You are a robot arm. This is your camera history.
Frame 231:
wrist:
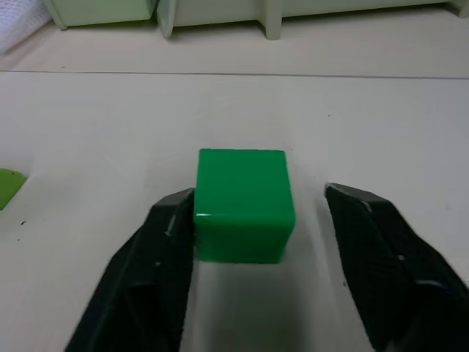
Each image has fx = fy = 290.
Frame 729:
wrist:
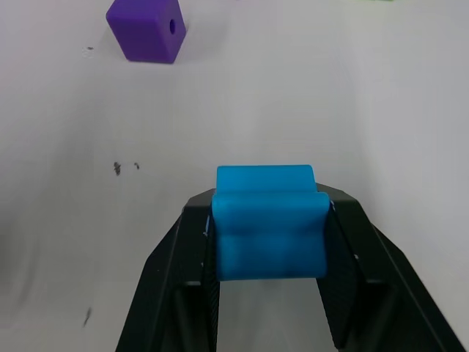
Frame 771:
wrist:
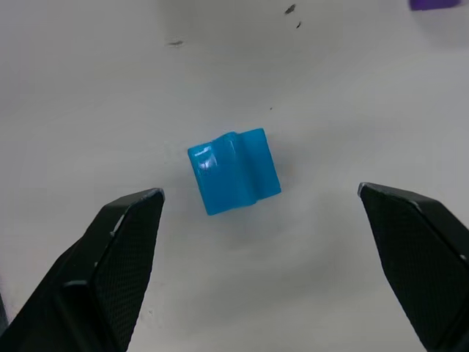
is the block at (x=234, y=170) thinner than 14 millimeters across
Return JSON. {"value": false}
